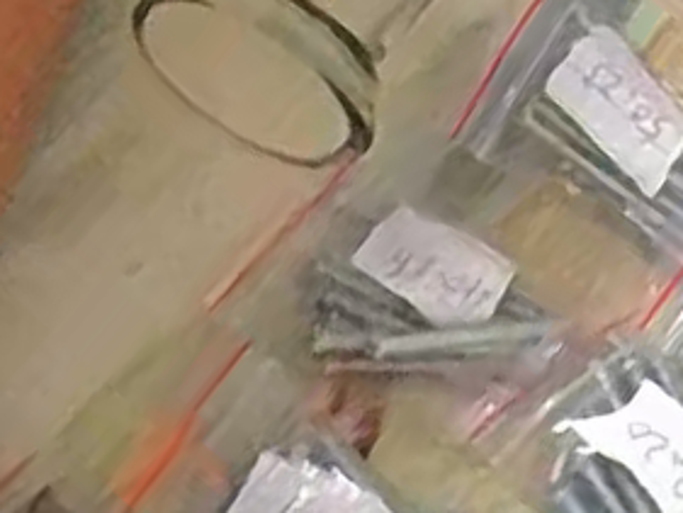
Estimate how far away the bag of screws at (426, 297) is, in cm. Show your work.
Edge pixels: (328, 409), (563, 182)
Physical size ≈ 6.8 cm
Size in the image = √((563 − 328)² + (409 − 182)²) = 327 px
Focal length ≈ 1410 px
Depth = focal length × physical size / size in the image = 1410 × 6.8 / 327 = 29.3 cm
